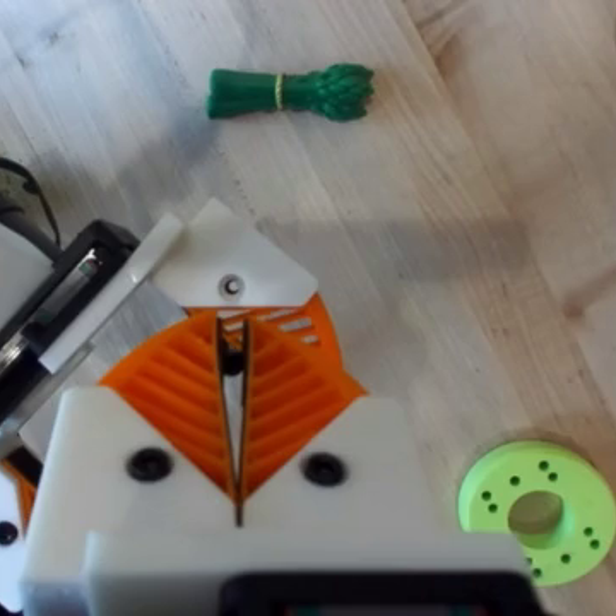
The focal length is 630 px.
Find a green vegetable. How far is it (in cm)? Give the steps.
Position in the image: (293, 89)
Edge pixels: (209, 92), (373, 92)
Span in pixels = 373 - 209 = 164 px
Physical span ~ 9.7 cm
Distance = focal length * physical span / span in pixels = 630 * 9.7 / 164 = 37.3 cm
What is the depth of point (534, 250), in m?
0.380
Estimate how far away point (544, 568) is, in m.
0.387
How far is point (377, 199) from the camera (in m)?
0.389
